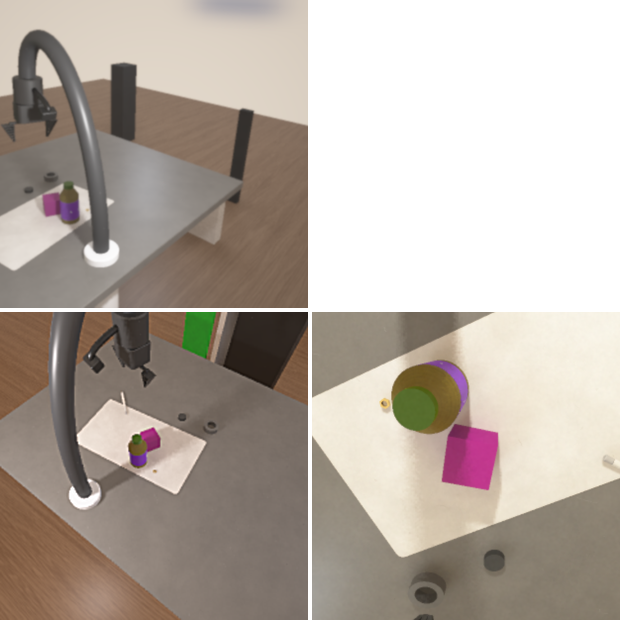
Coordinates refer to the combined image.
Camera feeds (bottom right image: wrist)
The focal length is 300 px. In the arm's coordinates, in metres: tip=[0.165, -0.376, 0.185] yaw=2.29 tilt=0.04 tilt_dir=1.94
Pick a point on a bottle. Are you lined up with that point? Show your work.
Bottle: pixel (429, 396)
Spot straight below the gripper: (513, 437)
Gap right in the picture ≈ -0.064 m
Gap up in the picture ≈ 0.067 m
Picture right, in the arm's axes = (cos(yaw), sin(yaw)) = (cos(2.29), sin(2.29)) = (-0.659, 0.752)
Picture up, in the arm's axes = (-sin(yaw), cos(yaw)) = (-0.752, -0.659)
Move = gap right × picture right + gap up × picture up = -0.064 × (-0.659, 0.752) + 0.067 × (-0.752, -0.659) = (-0.008, -0.092) m
New position = tip + move = (0.165, -0.376) + (-0.008, -0.092) = (0.157, -0.468) m
Distance to move = √((-0.008)² + (-0.092)²) = 0.092 m
Lined up (within 0.02 m)? 0.092 ≥ 0.02, so no
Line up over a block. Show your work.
Block: pixel (469, 457)
Spot straight below the gripper: (513, 437)
Gap right in the picture ≈ -0.047 m
Gap up in the picture ≈ -0.005 m
Picture right, in the arm's axes = (cos(yaw), sin(yaw)) = (cos(2.29), sin(2.29)) = (-0.659, 0.752)
Picture up, in the arm's axes = (-sin(yaw), cos(yaw)) = (-0.752, -0.659)
Move = gap right × picture right + gap up × picture up = -0.047 × (-0.659, 0.752) + (-0.005) × (-0.752, -0.659) = (0.035, -0.032) m
New position = tip + move = (0.165, -0.376) + (0.035, -0.032) = (0.200, -0.408) m
Distance to move = √(0.035² + (-0.032)²) = 0.047 m
Lined up before the move (within 0.02 m)? 0.047 ≥ 0.02, so no
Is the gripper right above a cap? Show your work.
Cap: pixel (494, 560)
Spot straight below the gripper: (513, 437)
Gap right in the picture ≈ -0.029 m
Gap up in the picture ≈ -0.170 m
Picture right, in the arm's axes = (cos(yaw), sin(yaw)) = (cos(2.29), sin(2.29)) = (-0.659, 0.752)
Picture up, in the arm's axes = (-sin(yaw), cos(yaw)) = (-0.752, -0.659)
Move = gap right × picture right + gap up × picture up = -0.029 × (-0.659, 0.752) + (-0.170) × (-0.752, -0.659) = (0.147, 0.090) m
New position = tip + move = (0.165, -0.376) + (0.147, 0.090) = (0.312, -0.286) m
Distance to move = √(0.147² + 0.090²) = 0.172 m
Lined up (within 0.02 m)? 0.172 ≥ 0.02, so no
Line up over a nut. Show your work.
Nut: pixel (382, 405)
Spot straight below the gripper: (513, 437)
Gap right in the picture ≈ -0.142 m
Gap up in the picture ≈ 0.041 m
Picture right, in the arm's axes = (cos(yaw), sin(yaw)) = (cos(2.29), sin(2.29)) = (-0.659, 0.752)
Picture up, in the arm's axes = (-sin(yaw), cos(yaw)) = (-0.752, -0.659)
Move = gap right × picture right + gap up × picture up = -0.142 × (-0.659, 0.752) + 0.041 × (-0.752, -0.659) = (0.063, -0.134) m
New position = tip + move = (0.165, -0.376) + (0.063, -0.134) = (0.228, -0.510) m
Distance to move = √(0.063² + (-0.134)²) = 0.148 m
Lined up before the move (within 0.02 m)? 0.148 ≥ 0.02, so no
